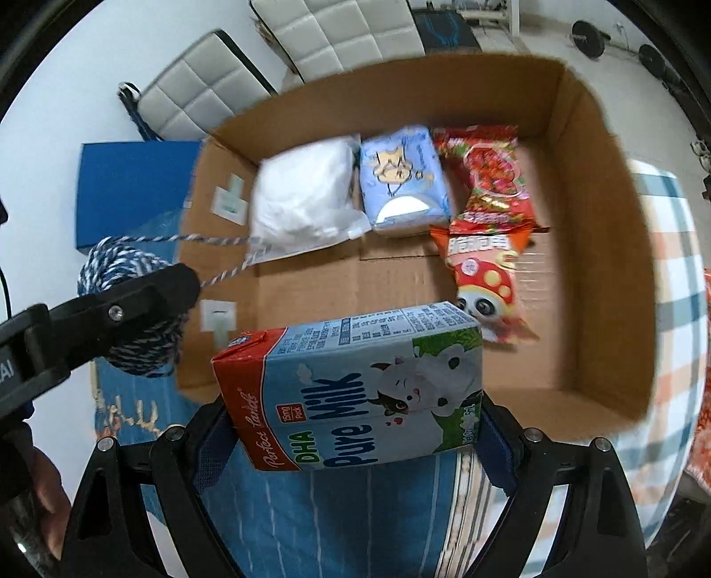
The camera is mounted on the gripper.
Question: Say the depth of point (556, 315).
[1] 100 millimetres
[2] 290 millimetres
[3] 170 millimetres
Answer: 3

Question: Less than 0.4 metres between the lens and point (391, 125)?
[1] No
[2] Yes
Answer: 2

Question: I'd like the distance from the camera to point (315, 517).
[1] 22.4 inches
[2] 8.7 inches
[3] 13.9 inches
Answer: 2

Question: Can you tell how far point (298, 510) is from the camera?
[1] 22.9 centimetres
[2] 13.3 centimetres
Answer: 1

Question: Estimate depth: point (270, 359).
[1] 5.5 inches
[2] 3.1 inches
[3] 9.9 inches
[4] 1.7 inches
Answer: 2

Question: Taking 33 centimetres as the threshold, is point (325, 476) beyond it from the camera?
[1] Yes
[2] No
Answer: 2

